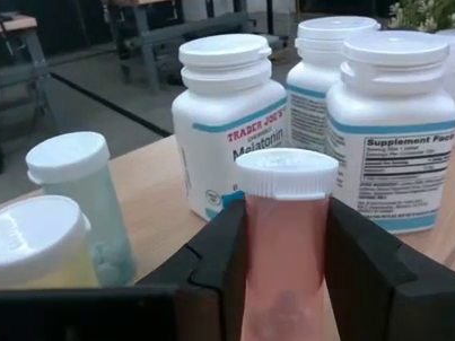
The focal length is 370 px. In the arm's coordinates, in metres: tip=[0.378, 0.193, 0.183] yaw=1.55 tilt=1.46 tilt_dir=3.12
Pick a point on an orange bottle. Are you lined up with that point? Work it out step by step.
Orange bottle: pixel (285, 227)
Spot straight below the gripper: (279, 217)
Offset right in the picture: about 0.000 m
Offset up in the picture: about -0.016 m
Picture right, in the arm's axes = (cos(yaw), sin(yaw)) = (cos(1.55), sin(1.55)) = (0.021, 1.000)
Picture up, in the arm's axes = (-sin(yaw), cos(yaw)) = (-1.000, 0.021)
Move = offset right * picture right + offset up * picture up = 0.000 * (0.021, 1.000) + (-0.016) * (-1.000, 0.021) = (0.016, 0.000) m
Goal = tip + move = (0.378, 0.193) + (0.016, 0.000) = (0.394, 0.193) m
Length of the move = sqrt(0.016^2 + 0.000^2) = 0.016 m
Lined up (within 0.02 m)? 0.016 < 0.02, so yes
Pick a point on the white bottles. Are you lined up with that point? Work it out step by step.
White bottles: pixel (392, 121)
Spot straight below the gripper: (279, 217)
Offset right in the picture: about 0.044 m
Offset up in the picture: about 0.037 m
Picture right, in the arm's axes = (cos(yaw), sin(yaw)) = (cos(1.55), sin(1.55)) = (0.021, 1.000)
Picture up, in the arm's axes = (-sin(yaw), cos(yaw)) = (-1.000, 0.021)
Move = offset right * picture right + offset up * picture up = 0.044 * (0.021, 1.000) + 0.037 * (-1.000, 0.021) = (-0.036, 0.045) m
Goal = tip + move = (0.378, 0.193) + (-0.036, 0.045) = (0.342, 0.238) m
Length of the move = sqrt((-0.036)^2 + 0.045^2) = 0.058 m
Lined up (within 0.02 m)? 0.058 >= 0.02, so no
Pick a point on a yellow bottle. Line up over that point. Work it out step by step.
Yellow bottle: pixel (29, 245)
Spot straight below the gripper: (279, 217)
Offset right in the picture: about -0.062 m
Offset up in the picture: about -0.021 m
Picture right, in the arm's axes = (cos(yaw), sin(yaw)) = (cos(1.55), sin(1.55)) = (0.021, 1.000)
Picture up, in the arm's axes = (-sin(yaw), cos(yaw)) = (-1.000, 0.021)
Move = offset right * picture right + offset up * picture up = -0.062 * (0.021, 1.000) + (-0.021) * (-1.000, 0.021) = (0.020, -0.062) m
Goal = tip + move = (0.378, 0.193) + (0.020, -0.062) = (0.398, 0.131) m
Length of the move = sqrt(0.020^2 + (-0.062)^2) = 0.065 m
Already lined up (within 0.02 m)? 0.065 >= 0.02, so no
